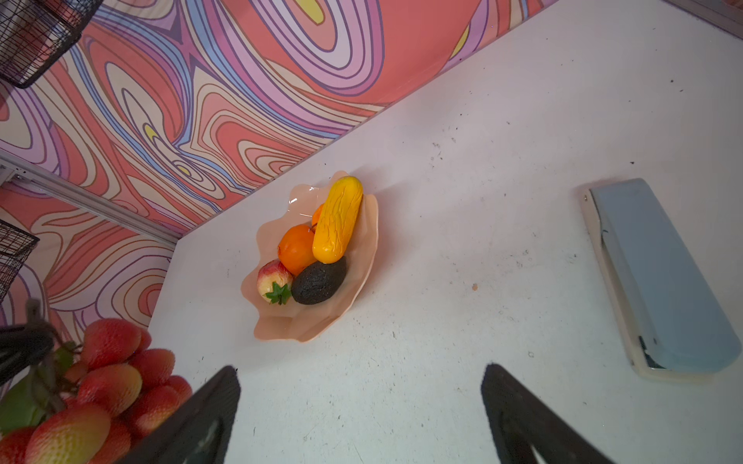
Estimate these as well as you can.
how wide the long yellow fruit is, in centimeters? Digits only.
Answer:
4.9
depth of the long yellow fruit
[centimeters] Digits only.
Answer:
35.4
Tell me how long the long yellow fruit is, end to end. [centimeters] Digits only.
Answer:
12.0
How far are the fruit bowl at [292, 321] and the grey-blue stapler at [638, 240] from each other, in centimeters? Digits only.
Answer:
37.6
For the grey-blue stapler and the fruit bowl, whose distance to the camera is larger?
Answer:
fruit bowl
